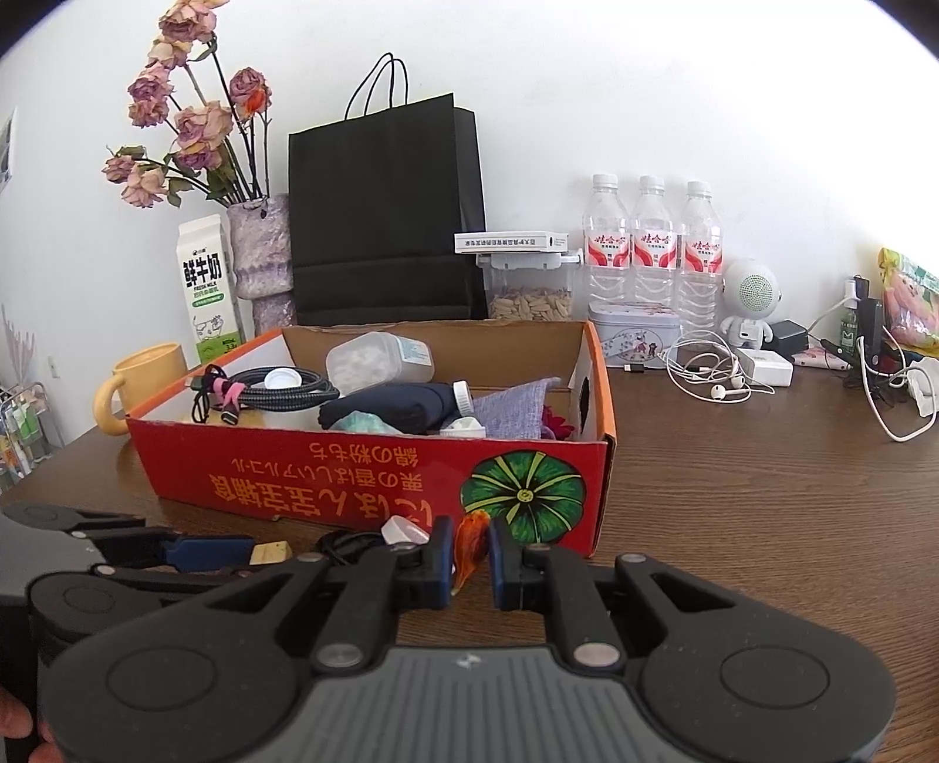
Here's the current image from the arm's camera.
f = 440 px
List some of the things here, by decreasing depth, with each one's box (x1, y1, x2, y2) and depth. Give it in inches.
1. milk carton: [177, 214, 245, 364], 20.8 in
2. marbled flower vase: [228, 194, 296, 335], 20.7 in
3. clear plastic bottle: [583, 174, 631, 303], 19.6 in
4. black paper bag: [289, 94, 487, 326], 19.1 in
5. translucent plastic jar: [477, 252, 583, 321], 19.0 in
6. clear plastic bottle: [630, 175, 677, 308], 18.9 in
7. clear plastic bottle: [678, 181, 722, 335], 18.9 in
8. white robot figurine: [720, 259, 782, 350], 17.8 in
9. white wired earphones: [658, 330, 775, 404], 17.5 in
10. yellow mug: [93, 343, 188, 436], 15.1 in
11. translucent plastic jar: [326, 332, 434, 396], 13.9 in
12. red cardboard box: [128, 321, 616, 555], 7.9 in

